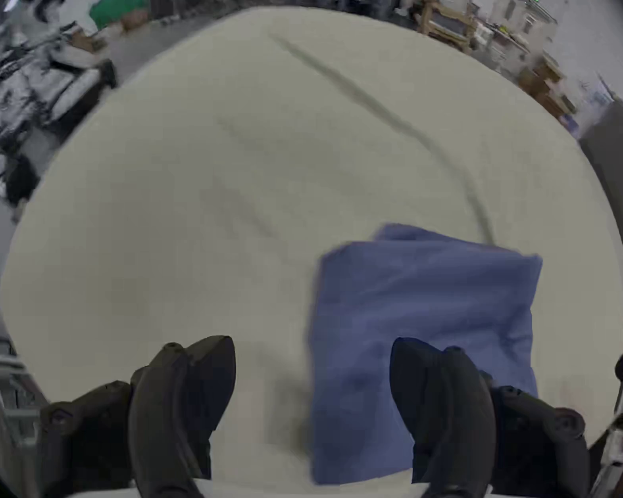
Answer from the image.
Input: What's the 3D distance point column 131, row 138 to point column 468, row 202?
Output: 50.1 centimeters
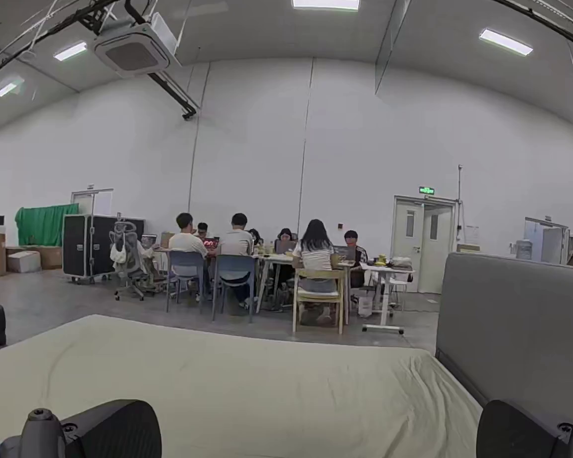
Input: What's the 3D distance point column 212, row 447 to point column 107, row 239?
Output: 570.2 centimeters
